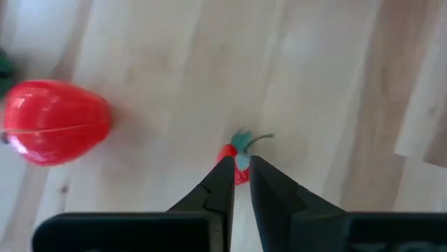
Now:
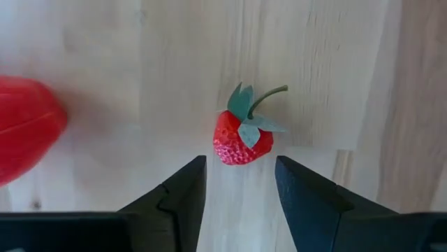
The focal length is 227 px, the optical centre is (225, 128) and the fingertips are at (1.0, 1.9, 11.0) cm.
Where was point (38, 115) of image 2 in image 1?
[98, 120]
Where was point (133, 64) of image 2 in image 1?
[170, 97]
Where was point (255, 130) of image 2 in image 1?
[247, 160]
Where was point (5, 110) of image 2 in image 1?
[80, 113]
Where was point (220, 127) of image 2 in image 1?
[222, 154]
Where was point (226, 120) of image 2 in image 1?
[228, 150]
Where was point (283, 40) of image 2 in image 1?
[279, 101]
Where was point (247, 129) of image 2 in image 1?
[242, 158]
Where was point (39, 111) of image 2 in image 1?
[99, 117]
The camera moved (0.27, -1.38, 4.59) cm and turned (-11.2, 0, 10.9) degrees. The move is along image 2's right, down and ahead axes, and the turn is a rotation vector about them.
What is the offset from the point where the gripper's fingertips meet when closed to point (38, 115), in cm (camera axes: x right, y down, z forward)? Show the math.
Same point in image 1: (98, 120)
Lens distortion: small
Without the rotation = (98, 120) rotated by (11.2, 0, -10.9) degrees = (93, 100)
Parallax in x = 93 − 38 = 55 px
Pixels from centre = 93 − 225 = -132 px
Depth = (focal length × move right − pixels from centre × move ahead) / parallax = (227 × 0.27 − (-132) × 4.59) / 55 = (61.29 − (-605.88)) / 55 = 667.17 / 55 = 12.1 cm
Right of the camera = (x − centre x) × depth / focal length = (38 − 225) × 12.1 / 227 = -10.0 cm
Down from the camera = (y − centre y) × depth / focal length = (115 − 128) × 12.1 / 227 = -0.7 cm
Offset = (right, down, depth) − fingertips = (-10.0, -0.7, 12.1) − (1.0, 1.9, 11.0) = (-11.0, -2.6, 1.1) cm
Between the fingers? no
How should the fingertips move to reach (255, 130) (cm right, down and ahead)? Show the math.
Same point in image 1: (247, 160)
Lens distortion: small
Without the rotation = (247, 160) rotated by (11.2, 0, -10.9) degrees = (248, 111)
Parallax in y = 111 − 130 = -19 px
Pixels from centre = 111 − 128 = -17 px
Depth = (focal length × move down − pixels from centre × move ahead) / parallax = (227 × (-1.38) − (-17) × 4.59) / (-19) = (-313.26 − (-78.03)) / (-19) = -235.23 / (-19) = 12.4 cm
Right of the camera = (x − centre x) × depth / focal length = (255 − 225) × 12.4 / 227 = 1.6 cm
Down from the camera = (y − centre y) × depth / focal length = (130 − 128) × 12.4 / 227 = 0.1 cm
Offset = (right, down, depth) − fingertips = (1.6, 0.1, 12.4) − (1.0, 1.9, 11.0) = (0.6, -1.8, 1.4) cm
Between the fingers? no
